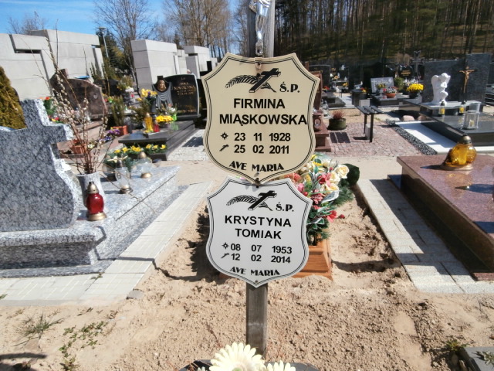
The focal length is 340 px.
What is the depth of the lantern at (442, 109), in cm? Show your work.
Opposite edges: (443, 99), (441, 116)
True span: about 32.2 cm
Span in the image = sqrt((443 - 441)^2 + (116 - 99)^2) = 17 px
Depth = focal length * true span / span in the image = 340 * 32.2 / 17 = 644.0 cm
